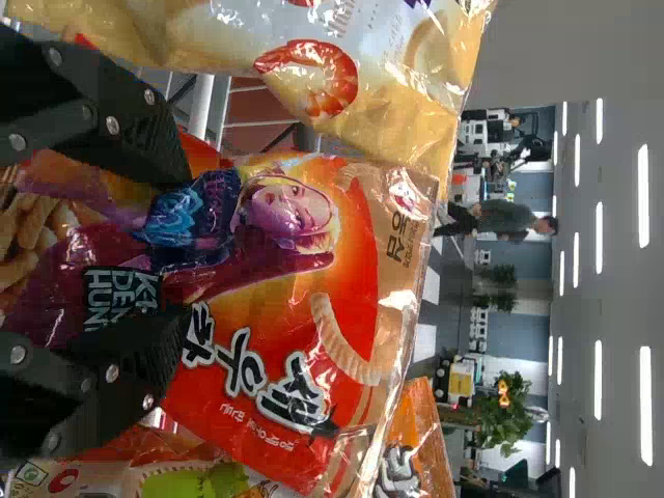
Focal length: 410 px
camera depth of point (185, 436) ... 19.1 cm.
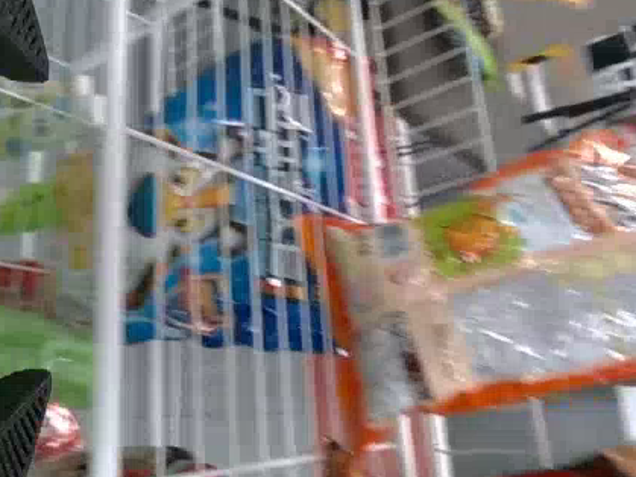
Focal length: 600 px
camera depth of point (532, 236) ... 34.6 cm.
